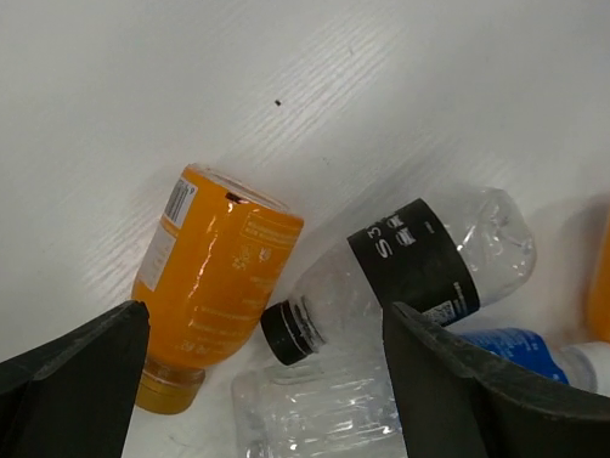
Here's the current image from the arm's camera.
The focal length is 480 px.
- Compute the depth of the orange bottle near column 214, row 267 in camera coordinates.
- 20.2 centimetres from the camera.
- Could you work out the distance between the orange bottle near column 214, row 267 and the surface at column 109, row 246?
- Around 8.5 centimetres, point to point.
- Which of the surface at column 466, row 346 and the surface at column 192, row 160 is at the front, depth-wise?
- The closer one is the surface at column 466, row 346.
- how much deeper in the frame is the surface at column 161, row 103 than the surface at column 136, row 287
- The surface at column 161, row 103 sits 3.8 centimetres further back.
